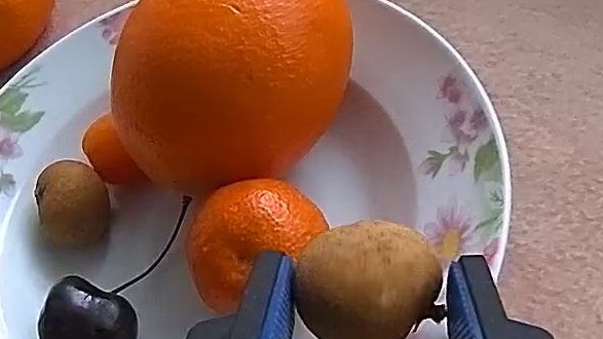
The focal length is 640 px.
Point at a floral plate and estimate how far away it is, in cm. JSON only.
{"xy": [413, 146], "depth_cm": 17.7}
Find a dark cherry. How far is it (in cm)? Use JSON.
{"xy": [88, 327], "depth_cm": 14.6}
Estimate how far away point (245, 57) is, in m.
0.15
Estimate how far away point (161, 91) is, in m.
0.15
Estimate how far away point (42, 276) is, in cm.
17.5
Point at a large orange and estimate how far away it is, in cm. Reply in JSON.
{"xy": [236, 49], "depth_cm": 15.2}
